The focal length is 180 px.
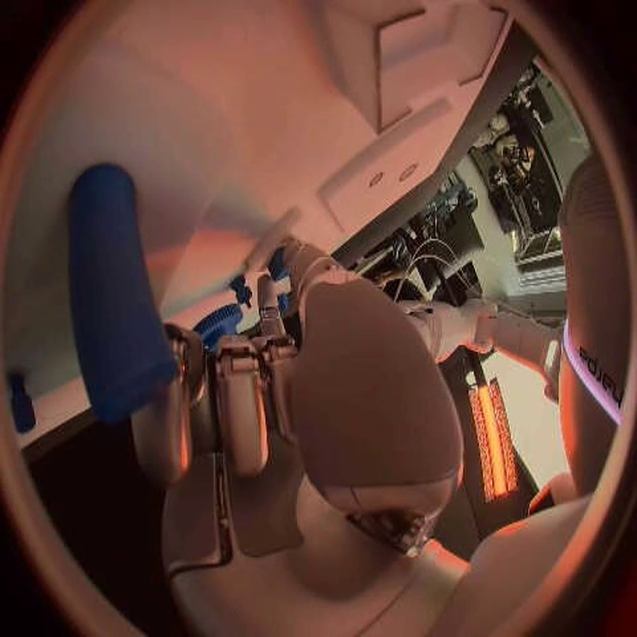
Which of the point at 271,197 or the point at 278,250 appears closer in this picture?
the point at 271,197

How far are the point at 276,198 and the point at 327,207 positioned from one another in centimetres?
5.7

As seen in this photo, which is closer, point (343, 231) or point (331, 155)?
point (331, 155)

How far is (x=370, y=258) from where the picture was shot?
1439 millimetres

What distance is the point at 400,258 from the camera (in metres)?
1.40

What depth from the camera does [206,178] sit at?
0.05 m

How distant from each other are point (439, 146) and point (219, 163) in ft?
0.67

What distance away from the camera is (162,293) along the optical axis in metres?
0.08

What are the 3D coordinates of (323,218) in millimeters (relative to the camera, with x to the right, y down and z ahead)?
(7, -69, 144)

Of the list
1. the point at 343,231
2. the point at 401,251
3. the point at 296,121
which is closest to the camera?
the point at 296,121

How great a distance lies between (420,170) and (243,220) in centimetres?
18.9

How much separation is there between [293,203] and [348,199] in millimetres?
45

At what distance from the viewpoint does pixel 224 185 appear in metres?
0.06

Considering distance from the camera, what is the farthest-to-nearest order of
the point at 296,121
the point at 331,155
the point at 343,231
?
the point at 343,231, the point at 331,155, the point at 296,121

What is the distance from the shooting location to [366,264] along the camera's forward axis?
1.47 meters

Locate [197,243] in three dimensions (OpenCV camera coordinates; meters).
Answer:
(-0.058, -0.030, 0.074)

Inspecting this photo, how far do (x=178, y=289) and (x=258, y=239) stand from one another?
5.8cm

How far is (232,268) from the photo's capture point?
0.12m

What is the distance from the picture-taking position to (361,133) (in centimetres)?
7.7

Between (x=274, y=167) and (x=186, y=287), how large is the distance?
0.255 ft

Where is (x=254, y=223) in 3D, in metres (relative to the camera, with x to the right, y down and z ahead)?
(-0.035, -0.044, 0.094)

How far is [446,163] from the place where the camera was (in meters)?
0.21
